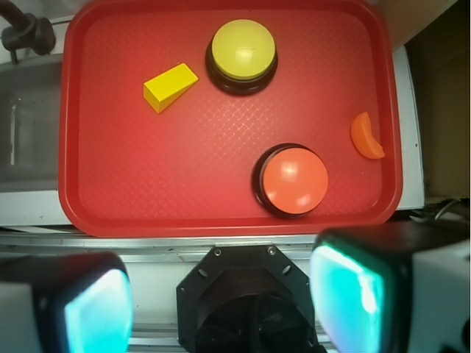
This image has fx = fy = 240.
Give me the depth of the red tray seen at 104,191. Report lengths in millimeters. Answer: 278 mm
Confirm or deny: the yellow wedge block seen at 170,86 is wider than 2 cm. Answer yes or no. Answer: Yes
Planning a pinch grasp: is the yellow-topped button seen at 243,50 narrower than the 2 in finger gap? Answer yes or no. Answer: No
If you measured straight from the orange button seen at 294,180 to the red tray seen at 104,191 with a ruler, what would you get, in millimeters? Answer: 214 mm
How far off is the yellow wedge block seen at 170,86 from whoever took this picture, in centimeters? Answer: 27.2 cm
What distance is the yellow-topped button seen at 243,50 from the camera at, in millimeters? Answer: 260 mm
